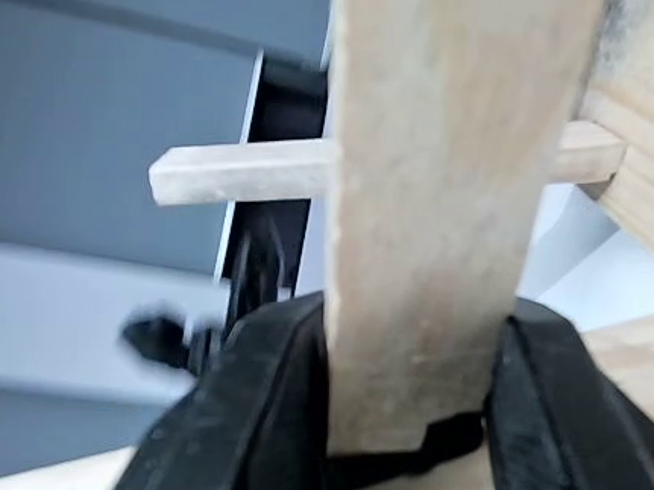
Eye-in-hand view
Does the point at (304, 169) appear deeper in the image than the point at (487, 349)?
Yes.
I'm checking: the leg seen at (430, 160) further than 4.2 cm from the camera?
Yes.
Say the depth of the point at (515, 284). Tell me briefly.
Roughly 6.8 cm from the viewpoint.
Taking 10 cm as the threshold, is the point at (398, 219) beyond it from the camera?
No.
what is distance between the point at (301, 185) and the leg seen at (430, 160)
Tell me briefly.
Just about 14.1 cm.
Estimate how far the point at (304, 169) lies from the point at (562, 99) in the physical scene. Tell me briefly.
Around 14.4 cm.
